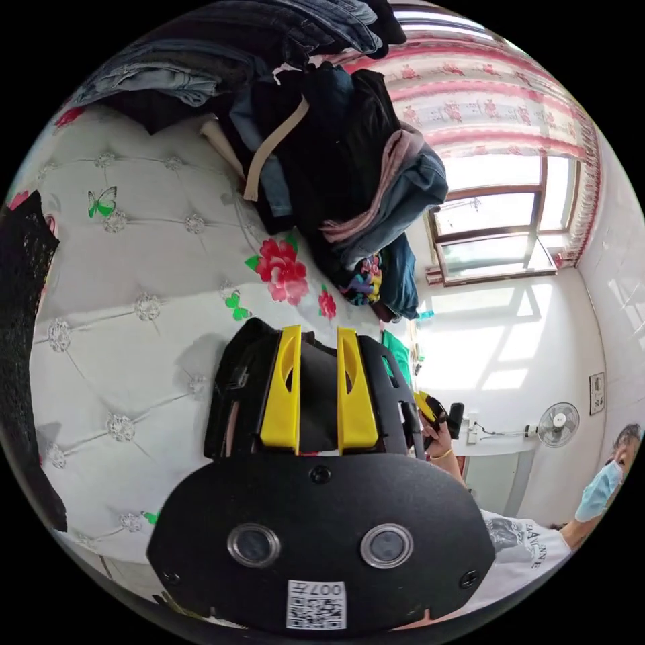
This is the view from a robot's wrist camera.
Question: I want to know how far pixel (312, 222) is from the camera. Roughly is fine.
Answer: It's 0.38 metres away.

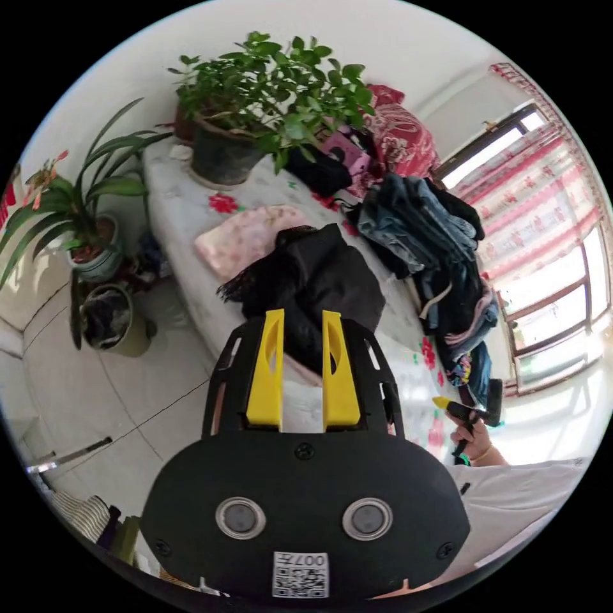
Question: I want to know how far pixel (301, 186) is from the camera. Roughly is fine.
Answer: It's 0.62 metres away.

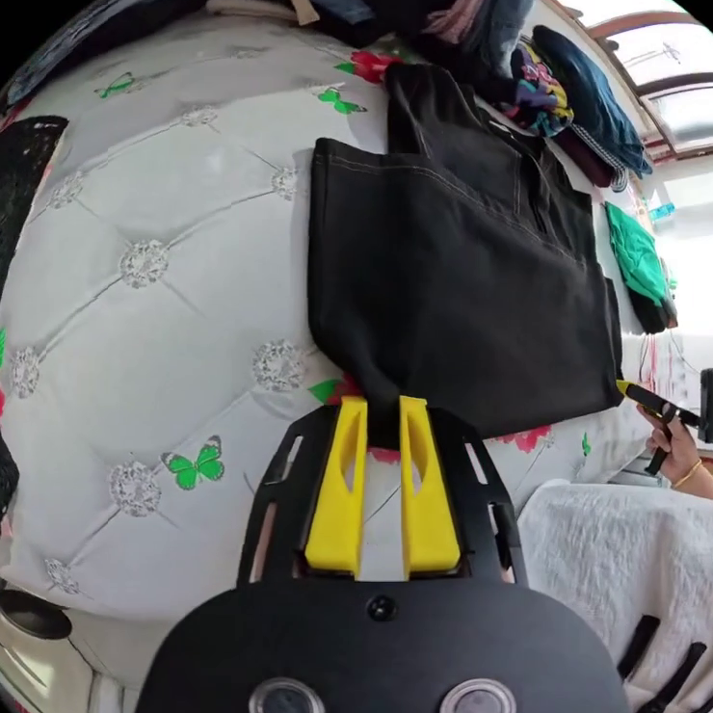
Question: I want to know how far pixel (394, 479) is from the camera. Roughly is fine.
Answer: It's 0.20 metres away.

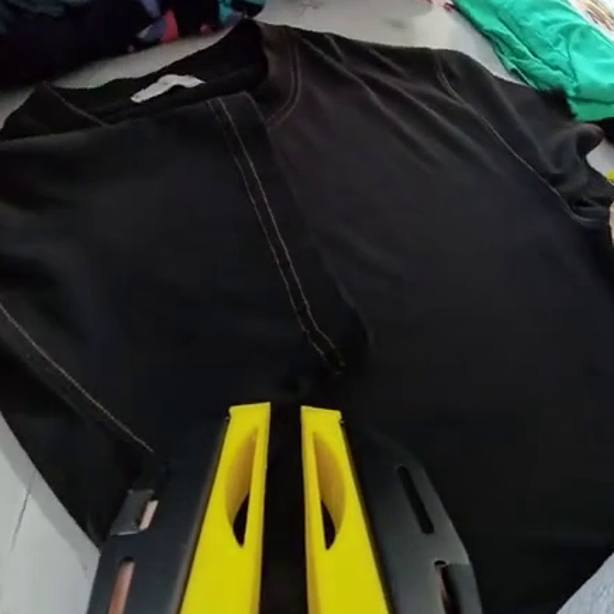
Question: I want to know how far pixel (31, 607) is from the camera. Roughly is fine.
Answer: It's 0.14 metres away.

